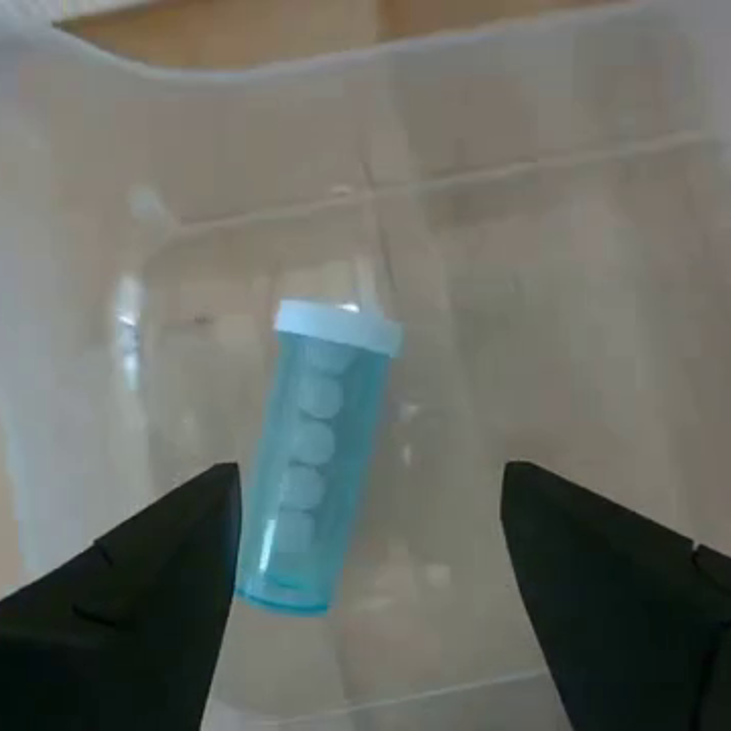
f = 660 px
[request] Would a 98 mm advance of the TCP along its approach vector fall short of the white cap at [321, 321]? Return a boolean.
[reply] false
